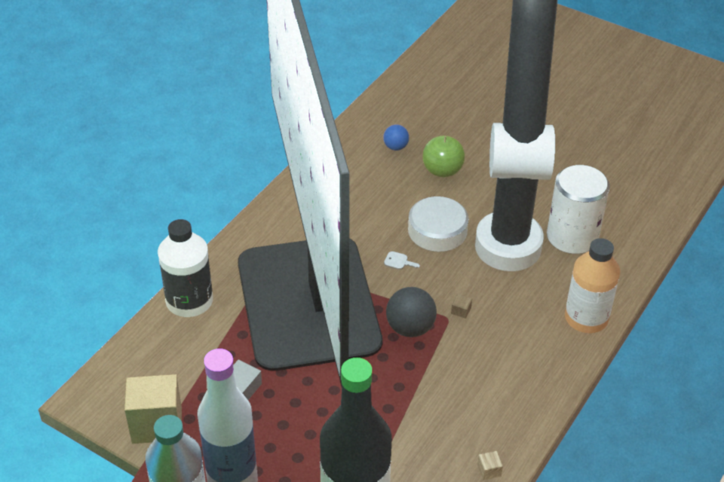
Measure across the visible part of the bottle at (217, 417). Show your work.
Actual size ≈ 5.8 cm
Edges: (198, 419), (251, 414)
Size in the image = sqrt((251 - 198)^2 + (419 - 414)^2) = 53 px
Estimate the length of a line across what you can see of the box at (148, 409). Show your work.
Actual size ≈ 6.6 cm
Edges: (124, 411), (181, 407)
Size in the image = sqrt((181 - 124)^2 + (411 - 407)^2) = 57 px
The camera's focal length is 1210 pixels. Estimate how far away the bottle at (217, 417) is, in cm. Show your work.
Depth = focal length * actual size / size in the image = 1210 * 5.8 / 53 = 132.4 cm
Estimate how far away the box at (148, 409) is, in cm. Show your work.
Depth = focal length * actual size / size in the image = 1210 * 6.6 / 57 = 140.1 cm
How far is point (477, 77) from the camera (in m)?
2.003
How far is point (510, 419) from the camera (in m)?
1.521
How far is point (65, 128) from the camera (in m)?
3.227
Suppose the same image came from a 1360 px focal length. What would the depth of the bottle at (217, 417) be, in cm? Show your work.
Depth = focal length * actual size / size in the image = 1360 * 5.8 / 53 = 148.8 cm
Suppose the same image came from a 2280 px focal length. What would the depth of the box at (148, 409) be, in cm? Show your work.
Depth = focal length * actual size / size in the image = 2280 * 6.6 / 57 = 264.0 cm
